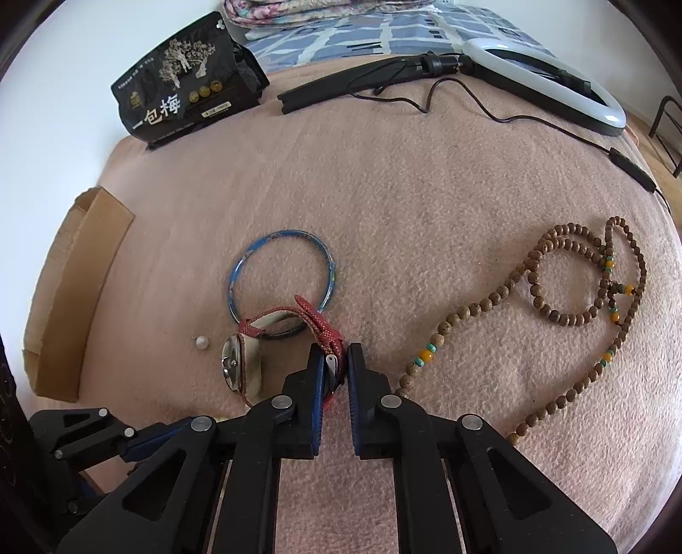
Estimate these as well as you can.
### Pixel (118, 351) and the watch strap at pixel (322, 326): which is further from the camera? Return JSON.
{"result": "pixel (118, 351)"}

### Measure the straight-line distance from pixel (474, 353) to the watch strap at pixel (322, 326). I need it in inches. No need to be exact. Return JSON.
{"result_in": 3}

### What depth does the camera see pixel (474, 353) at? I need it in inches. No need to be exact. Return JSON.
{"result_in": 4}

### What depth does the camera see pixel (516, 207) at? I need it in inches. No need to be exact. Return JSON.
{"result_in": 5}

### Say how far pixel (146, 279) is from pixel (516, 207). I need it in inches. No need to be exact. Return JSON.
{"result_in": 12}

